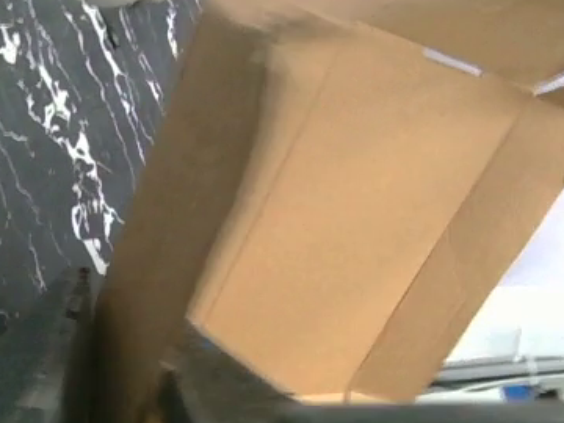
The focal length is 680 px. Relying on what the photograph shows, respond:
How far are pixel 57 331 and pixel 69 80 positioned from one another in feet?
1.17

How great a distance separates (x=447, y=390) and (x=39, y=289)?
0.83 meters

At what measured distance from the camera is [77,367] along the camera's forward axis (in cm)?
9.1

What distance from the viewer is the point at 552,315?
0.69 m

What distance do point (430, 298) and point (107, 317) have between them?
44.7 centimetres

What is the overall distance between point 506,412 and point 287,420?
11mm

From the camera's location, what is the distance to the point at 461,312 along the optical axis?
535 mm

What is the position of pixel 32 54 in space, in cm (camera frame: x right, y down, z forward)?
(-14.8, -9.5, 38.4)

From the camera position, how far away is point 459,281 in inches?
20.78

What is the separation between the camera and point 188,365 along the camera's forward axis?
0.09 m

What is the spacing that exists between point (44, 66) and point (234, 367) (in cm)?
35.1

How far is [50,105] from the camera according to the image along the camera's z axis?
1.291 ft

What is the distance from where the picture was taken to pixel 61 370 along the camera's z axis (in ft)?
0.27

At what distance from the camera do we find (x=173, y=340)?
3.54 inches

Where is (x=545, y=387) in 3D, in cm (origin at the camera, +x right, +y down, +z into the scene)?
(34.7, 23.8, 102.4)

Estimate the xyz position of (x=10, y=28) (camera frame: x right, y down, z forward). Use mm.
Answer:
(-154, -106, 365)

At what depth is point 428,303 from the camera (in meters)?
0.53

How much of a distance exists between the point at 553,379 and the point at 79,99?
0.82 meters
